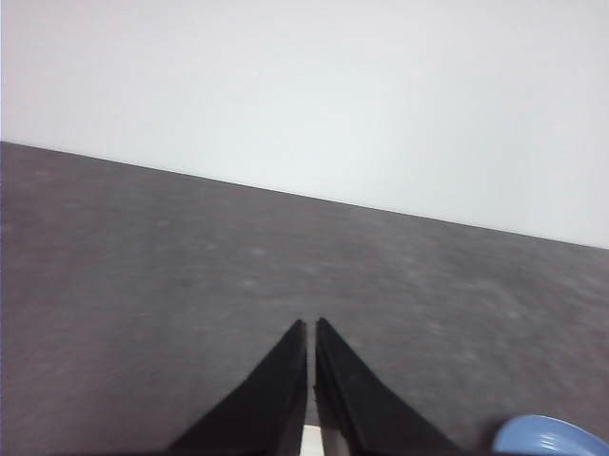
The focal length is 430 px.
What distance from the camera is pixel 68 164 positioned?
0.65 m

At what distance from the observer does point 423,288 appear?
2.180ft

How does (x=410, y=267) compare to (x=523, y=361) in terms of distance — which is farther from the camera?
(x=410, y=267)

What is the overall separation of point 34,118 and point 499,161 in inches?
31.53

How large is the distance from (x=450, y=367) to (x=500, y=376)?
0.07 metres

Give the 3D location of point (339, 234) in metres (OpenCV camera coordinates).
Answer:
(0.046, 0.010, 0.724)

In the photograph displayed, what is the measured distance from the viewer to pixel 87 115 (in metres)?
0.65

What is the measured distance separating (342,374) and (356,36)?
666 millimetres

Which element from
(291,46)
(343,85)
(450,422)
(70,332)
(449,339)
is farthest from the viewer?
(343,85)

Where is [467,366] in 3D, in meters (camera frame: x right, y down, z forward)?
(0.196, 0.173, 0.545)

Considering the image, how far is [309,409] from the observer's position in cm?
42.1

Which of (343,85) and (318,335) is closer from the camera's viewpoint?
(318,335)

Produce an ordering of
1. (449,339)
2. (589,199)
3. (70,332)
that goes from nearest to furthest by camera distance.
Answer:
(70,332), (449,339), (589,199)

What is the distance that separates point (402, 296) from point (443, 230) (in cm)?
29.2

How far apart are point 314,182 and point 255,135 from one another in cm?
14.4

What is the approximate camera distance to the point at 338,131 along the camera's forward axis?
74.5 centimetres

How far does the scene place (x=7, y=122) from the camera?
629 mm

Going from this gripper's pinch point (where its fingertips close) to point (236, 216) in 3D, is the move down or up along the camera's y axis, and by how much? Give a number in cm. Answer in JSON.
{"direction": "up", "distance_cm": 4.9}

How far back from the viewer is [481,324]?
0.63 metres

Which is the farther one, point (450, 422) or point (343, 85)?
point (343, 85)

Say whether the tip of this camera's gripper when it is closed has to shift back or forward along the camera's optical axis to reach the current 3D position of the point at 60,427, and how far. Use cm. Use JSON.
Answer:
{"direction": "forward", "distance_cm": 21.5}

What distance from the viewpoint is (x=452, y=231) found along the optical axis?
0.88m

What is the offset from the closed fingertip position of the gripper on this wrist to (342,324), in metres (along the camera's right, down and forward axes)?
(0.037, 0.090, 0.416)

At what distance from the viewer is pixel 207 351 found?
0.44m

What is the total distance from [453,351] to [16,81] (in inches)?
27.50

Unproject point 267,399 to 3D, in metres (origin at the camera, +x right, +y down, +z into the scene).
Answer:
(-0.008, 0.032, 0.081)

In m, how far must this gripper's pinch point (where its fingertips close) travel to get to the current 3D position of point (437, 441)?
0.06
